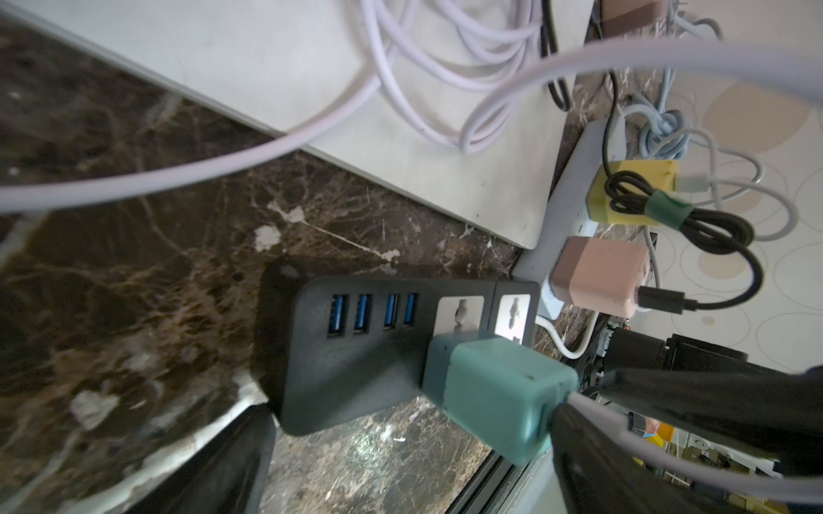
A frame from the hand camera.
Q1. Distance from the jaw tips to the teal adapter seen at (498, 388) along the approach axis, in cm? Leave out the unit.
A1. 0.6

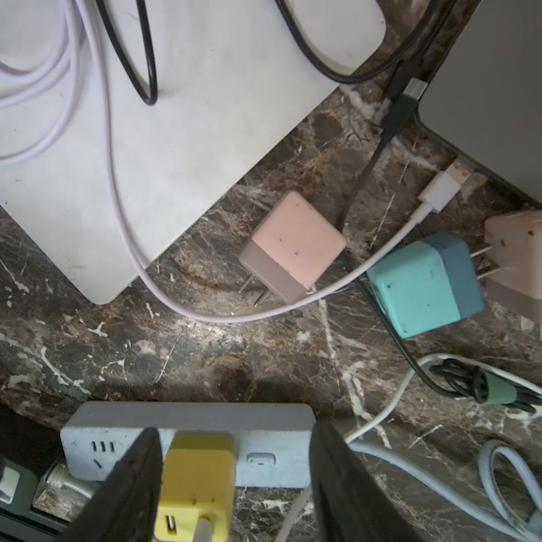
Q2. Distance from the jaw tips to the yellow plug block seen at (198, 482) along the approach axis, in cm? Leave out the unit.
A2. 3.5

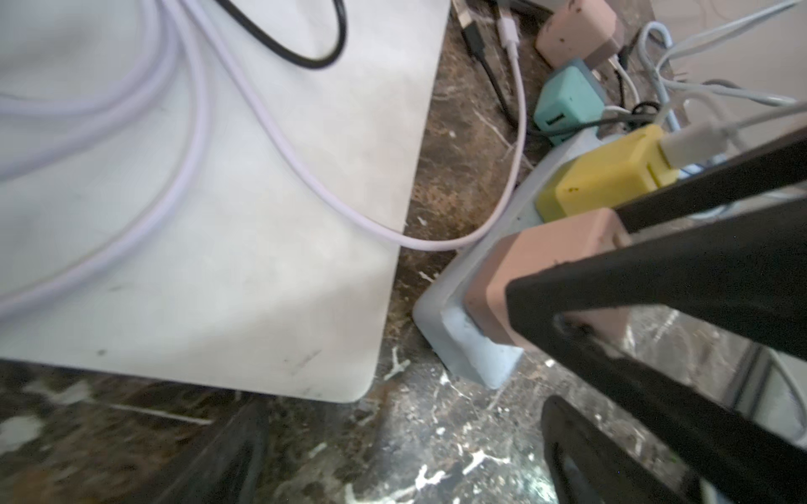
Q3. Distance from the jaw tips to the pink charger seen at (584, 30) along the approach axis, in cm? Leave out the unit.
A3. 18.0

